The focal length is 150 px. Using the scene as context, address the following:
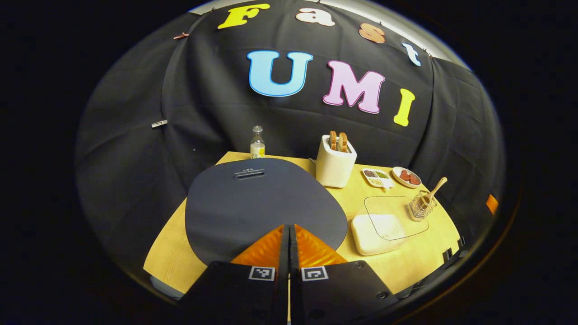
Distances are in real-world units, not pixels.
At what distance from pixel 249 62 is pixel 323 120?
1.755ft

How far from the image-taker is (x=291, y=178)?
244mm

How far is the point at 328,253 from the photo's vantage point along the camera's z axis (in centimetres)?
9.0

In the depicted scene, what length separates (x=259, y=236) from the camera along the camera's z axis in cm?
14.8

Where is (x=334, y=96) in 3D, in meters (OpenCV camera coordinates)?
(0.232, -0.410, 0.646)

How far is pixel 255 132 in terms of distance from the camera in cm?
59.5

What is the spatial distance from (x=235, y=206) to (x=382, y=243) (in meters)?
0.362

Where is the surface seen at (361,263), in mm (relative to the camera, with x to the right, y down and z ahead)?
(45, 70, 62)

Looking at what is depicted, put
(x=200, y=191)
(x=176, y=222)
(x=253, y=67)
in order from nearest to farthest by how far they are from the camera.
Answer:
(x=200, y=191) → (x=176, y=222) → (x=253, y=67)

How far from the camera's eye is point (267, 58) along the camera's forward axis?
530 millimetres

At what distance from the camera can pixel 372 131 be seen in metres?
0.740

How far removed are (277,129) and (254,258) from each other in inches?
27.93

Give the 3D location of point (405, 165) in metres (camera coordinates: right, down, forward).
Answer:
(0.918, -0.003, 0.873)

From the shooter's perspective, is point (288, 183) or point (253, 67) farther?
point (253, 67)

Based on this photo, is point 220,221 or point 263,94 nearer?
point 220,221

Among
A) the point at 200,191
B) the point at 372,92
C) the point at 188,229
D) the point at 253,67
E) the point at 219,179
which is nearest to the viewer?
the point at 188,229

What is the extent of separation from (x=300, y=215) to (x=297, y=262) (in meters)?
0.099

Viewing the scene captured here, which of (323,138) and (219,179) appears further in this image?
(323,138)

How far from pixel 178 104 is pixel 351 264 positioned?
3.225ft

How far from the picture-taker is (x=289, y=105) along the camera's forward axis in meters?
0.670

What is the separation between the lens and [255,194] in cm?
20.6

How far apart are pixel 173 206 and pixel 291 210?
929 mm

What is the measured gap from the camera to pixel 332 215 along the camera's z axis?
0.589 feet
